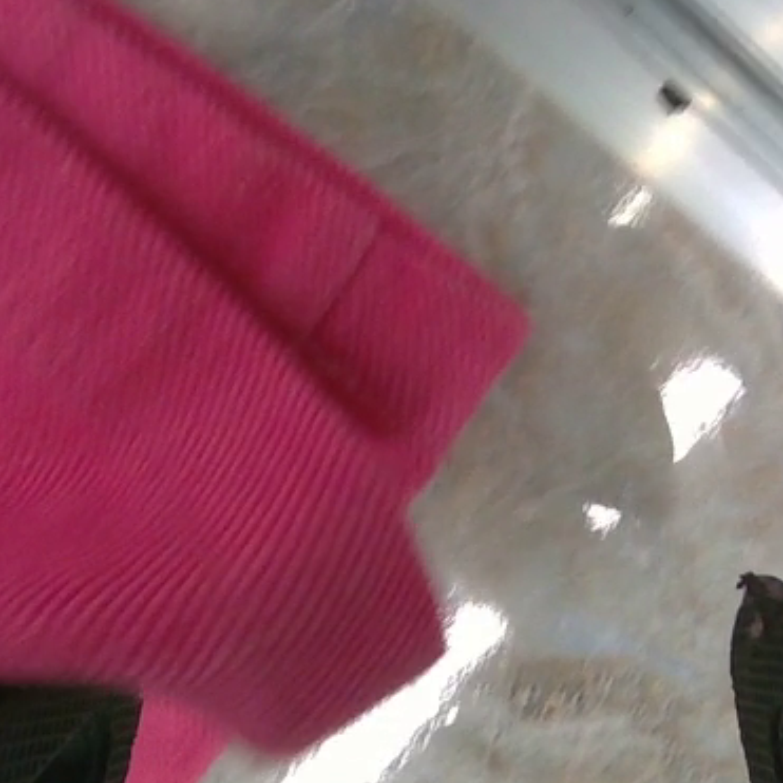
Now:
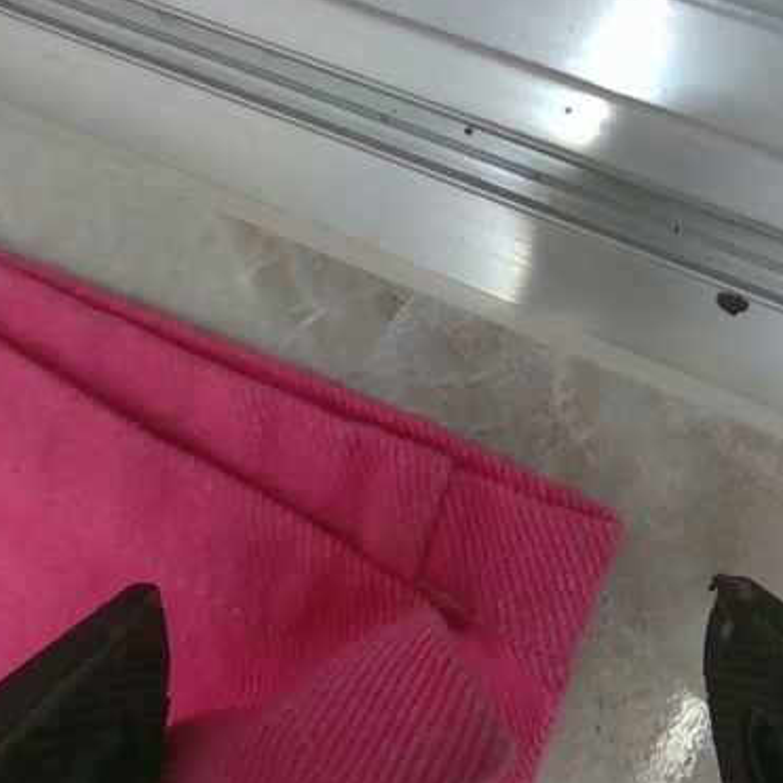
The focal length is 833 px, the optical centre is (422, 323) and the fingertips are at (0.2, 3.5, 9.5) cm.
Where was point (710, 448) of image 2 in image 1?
[639, 229]
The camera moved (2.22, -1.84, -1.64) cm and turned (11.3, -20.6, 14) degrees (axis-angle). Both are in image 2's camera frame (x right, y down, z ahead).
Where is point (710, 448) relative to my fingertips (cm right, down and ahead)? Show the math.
Match in image 1: (639, 229)
Lens distortion: small
With the camera's turn undone = (639, 229) rotated by (-11.3, 20.6, -14) degrees = (987, 293)
Shift in x = 987 - 710 = 277 px
Pixels from centre = 987 - 422 = 565 px
Depth = (focal length * move right - pixels from centre * move ahead) / shift = (833 * 2.22 - 565 * (-1.64)) / 277 = (1849.26 - (-926.6)) / 277 = 2775.86 / 277 = 10.0 cm
Right of the camera = (x - centre x) * depth / focal length = (710 - 422) * 10.0 / 833 = 3.5 cm
Down from the camera = (y - centre y) * depth / focal length = (448 - 323) * 10.0 / 833 = 1.5 cm
Offset = (right, down, depth) - fingertips = (3.5, 1.5, 10.0) - (0.2, 3.5, 9.5) = (3.3, -2.0, 0.5) cm
If I closed now, would that point be between the fingertips? maybe
